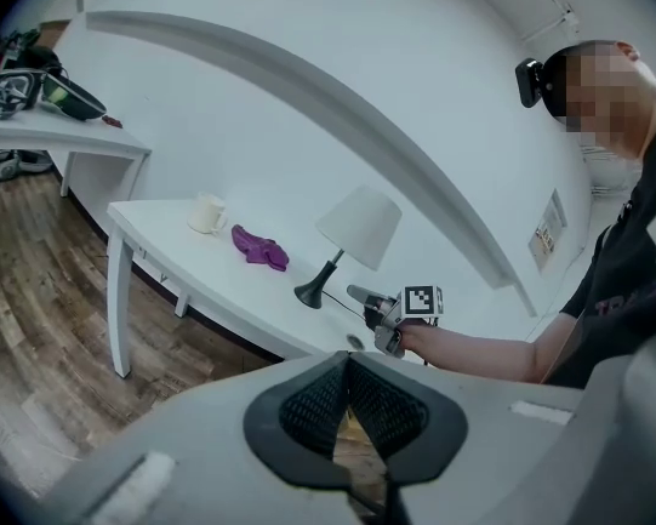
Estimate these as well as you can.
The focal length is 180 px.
camera to the spot at pixel 450,269 distance pls
Tell me briefly.
Answer: That's 38.4 inches.
Range to the spot at pixel 457,125? Tell me briefly.
Answer: Its depth is about 24.2 inches.
which one is more distant the spot at pixel 394,292 or the spot at pixel 351,364
Tell me briefly.
Answer: the spot at pixel 394,292
